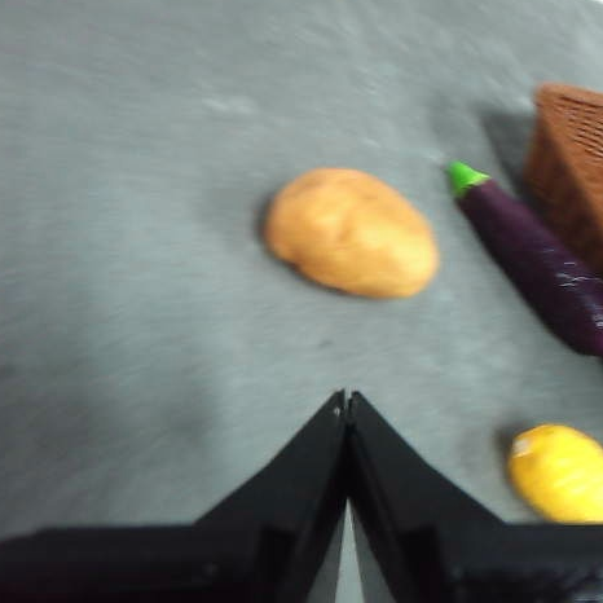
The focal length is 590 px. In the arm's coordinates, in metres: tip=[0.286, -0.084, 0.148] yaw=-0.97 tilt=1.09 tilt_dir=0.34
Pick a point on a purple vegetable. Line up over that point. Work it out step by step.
Purple vegetable: at (545, 264)
Where the gripper would land: (194, 560)
Offset right in the image ≈ 0.188 m
Offset up in the image ≈ 0.189 m
Image right, in the arm's axes = (cos(yaw), sin(yaw)) = (cos(-0.97), sin(-0.97)) = (0.565, -0.825)
Image up, in the arm's axes = (-sin(yaw), cos(yaw)) = (0.825, 0.565)
Move = offset right × image right + offset up × image up = 0.188 × (0.565, -0.825) + 0.189 × (0.825, 0.565) = (0.262, -0.048) m
Goal = tip + move = (0.286, -0.084) + (0.262, -0.048) = (0.548, -0.132) m
Distance to move = √(0.262² + (-0.048)²) = 0.266 m
Already lined up (within 0.02 m)? 0.266 ≥ 0.02, so no
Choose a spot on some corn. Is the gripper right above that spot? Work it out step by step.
Corn: at (581, 476)
Where the gripper would land: (194, 560)
Offset right in the image ≈ 0.179 m
Offset up in the image ≈ 0.051 m
Image right, in the arm's axes = (cos(yaw), sin(yaw)) = (cos(-0.97), sin(-0.97)) = (0.565, -0.825)
Image up, in the arm's axes = (-sin(yaw), cos(yaw)) = (0.825, 0.565)
Move = offset right × image right + offset up × image up = 0.179 × (0.565, -0.825) + 0.051 × (0.825, 0.565) = (0.143, -0.119) m
Goal = tip + move = (0.286, -0.084) + (0.143, -0.119) = (0.429, -0.203) m
Distance to move = √(0.143² + (-0.119)²) = 0.186 m
Lined up (within 0.02 m)? 0.186 ≥ 0.02, so no
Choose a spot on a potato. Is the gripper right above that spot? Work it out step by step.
Potato: at (353, 232)
Where the gripper would land: (194, 560)
Offset right in the image ≈ 0.041 m
Offset up in the image ≈ 0.141 m
Image right, in the arm's axes = (cos(yaw), sin(yaw)) = (cos(-0.97), sin(-0.97)) = (0.565, -0.825)
Image up, in the arm's axes = (-sin(yaw), cos(yaw)) = (0.825, 0.565)
Move = offset right × image right + offset up × image up = 0.041 × (0.565, -0.825) + 0.141 × (0.825, 0.565) = (0.139, 0.046) m
Goal = tip + move = (0.286, -0.084) + (0.139, 0.046) = (0.425, -0.038) m
Distance to move = √(0.139² + 0.046²) = 0.146 m
Lined up (within 0.02 m)? 0.146 ≥ 0.02, so no
